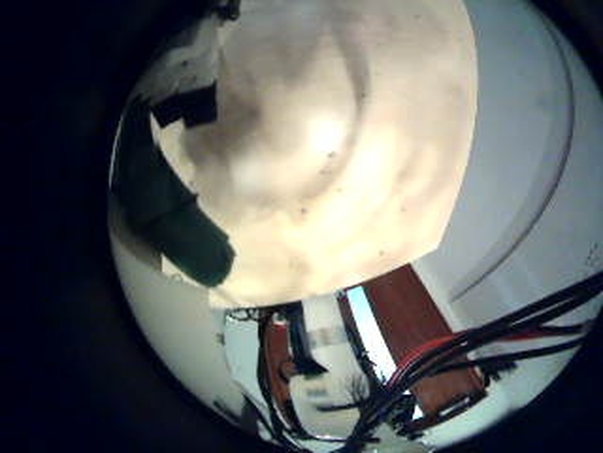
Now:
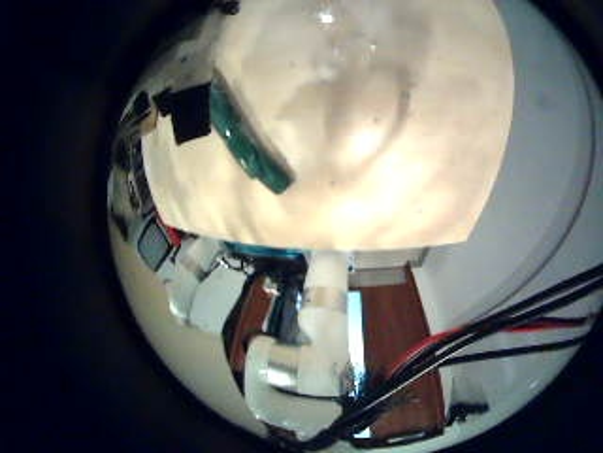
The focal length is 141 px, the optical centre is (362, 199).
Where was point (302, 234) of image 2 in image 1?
[287, 295]
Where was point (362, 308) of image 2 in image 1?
[368, 299]
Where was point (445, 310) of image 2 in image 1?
[443, 280]
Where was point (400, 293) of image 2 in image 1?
[398, 275]
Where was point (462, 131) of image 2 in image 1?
[412, 177]
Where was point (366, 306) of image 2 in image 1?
[371, 296]
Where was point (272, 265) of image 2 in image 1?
[275, 309]
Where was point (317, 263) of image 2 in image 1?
[310, 308]
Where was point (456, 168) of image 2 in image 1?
[411, 211]
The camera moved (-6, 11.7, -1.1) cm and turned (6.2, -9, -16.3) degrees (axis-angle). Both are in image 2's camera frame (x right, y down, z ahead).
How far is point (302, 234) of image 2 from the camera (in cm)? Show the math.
Match in image 1: (287, 295)
Lens distortion: too large to triangulate
Depth by eye ≈ 26.3 cm
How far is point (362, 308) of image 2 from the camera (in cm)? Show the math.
Match in image 1: (368, 299)
Lens distortion: too large to triangulate
Depth by eye ≈ 114.7 cm
